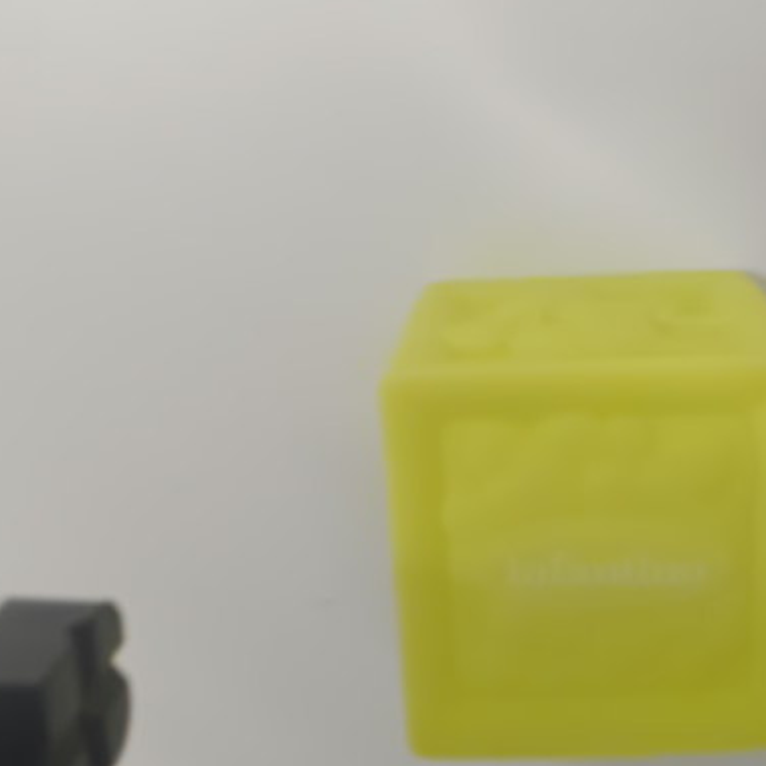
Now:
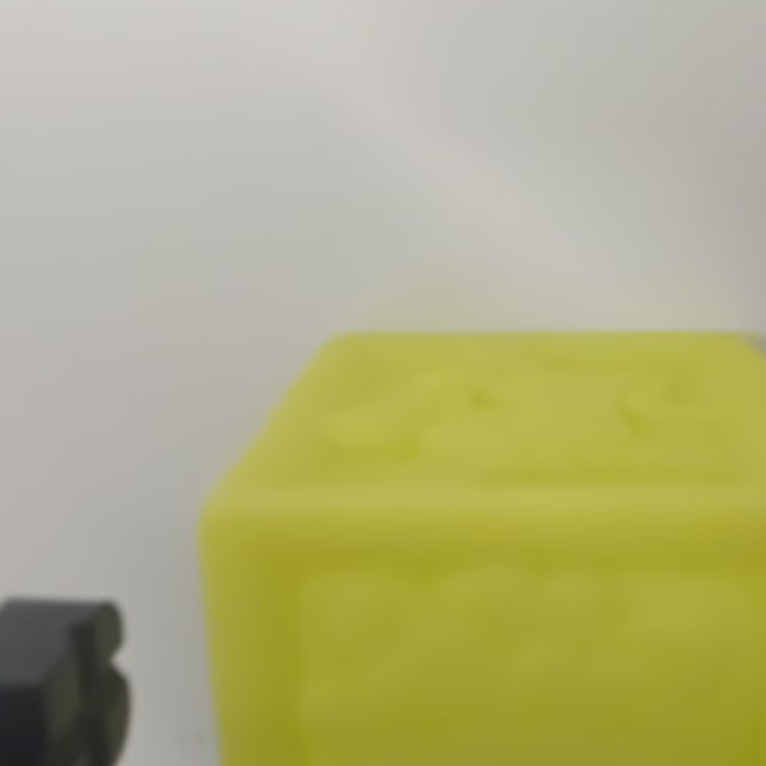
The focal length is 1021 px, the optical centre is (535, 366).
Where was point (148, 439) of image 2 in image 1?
[284, 370]
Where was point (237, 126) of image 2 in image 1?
[349, 127]
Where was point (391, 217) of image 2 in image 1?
[465, 192]
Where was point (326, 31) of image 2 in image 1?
[415, 53]
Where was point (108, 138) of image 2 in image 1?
[252, 140]
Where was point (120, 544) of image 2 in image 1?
[262, 453]
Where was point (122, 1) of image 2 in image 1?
[263, 37]
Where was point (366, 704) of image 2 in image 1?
[484, 514]
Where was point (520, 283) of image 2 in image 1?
[564, 239]
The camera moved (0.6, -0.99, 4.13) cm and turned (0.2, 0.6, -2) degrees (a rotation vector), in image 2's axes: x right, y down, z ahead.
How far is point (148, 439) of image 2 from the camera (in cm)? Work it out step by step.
Same point in image 1: (284, 370)
Lens distortion: small
Corrected for the turn = (284, 370) rotated by (-0.2, -0.6, 2) degrees = (273, 365)
Parallax in x = 273 - 148 = 125 px
Pixels from centre = 273 - 535 = -262 px
Depth = (focal length × move right - pixels from centre × move ahead) / parallax = (1021 × 0.6 - (-262) × 4.13) / 125 = (612.6 - (-1082.06)) / 125 = 1694.66 / 125 = 13.6 cm
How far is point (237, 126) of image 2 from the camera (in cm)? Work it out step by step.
Same point in image 1: (349, 127)
Lens distortion: small
Corrected for the turn = (349, 127) rotated by (-0.2, -0.6, 2) degrees = (347, 124)
Parallax in x = 347 - 237 = 110 px
Pixels from centre = 347 - 535 = -188 px
Depth = (focal length × move right - pixels from centre × move ahead) / parallax = (1021 × 0.6 - (-188) × 4.13) / 110 = (612.6 - (-776.44)) / 110 = 1389.04 / 110 = 12.6 cm
